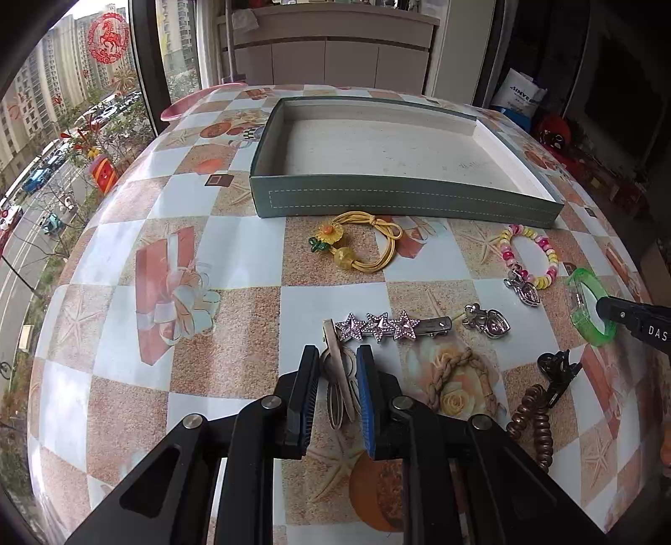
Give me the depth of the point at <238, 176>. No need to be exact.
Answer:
Approximately 21 cm.
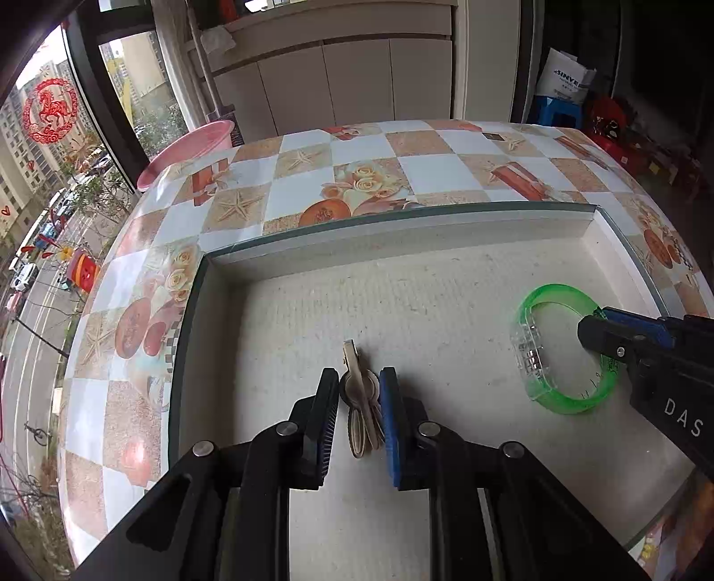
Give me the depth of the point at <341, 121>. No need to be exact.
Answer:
Approximately 112 cm.
